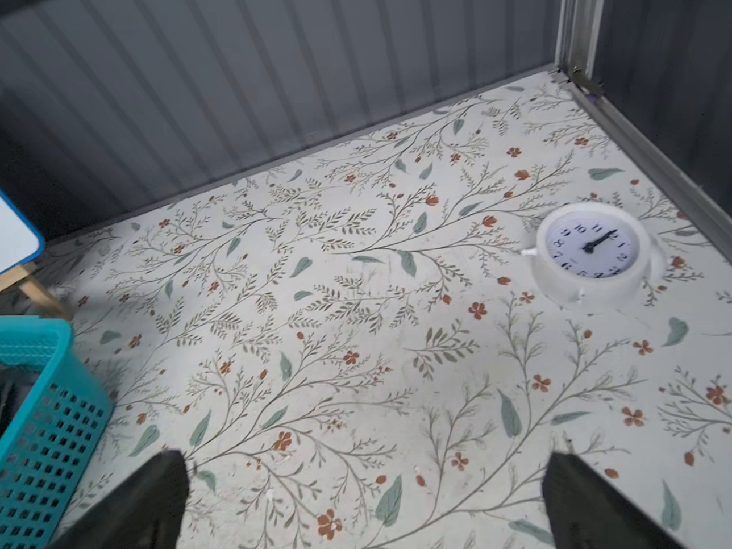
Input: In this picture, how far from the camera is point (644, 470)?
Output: 0.263 m
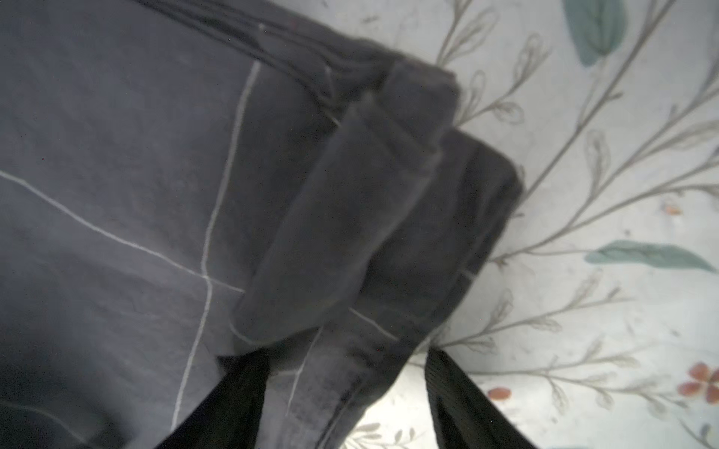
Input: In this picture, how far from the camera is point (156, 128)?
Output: 0.075 m
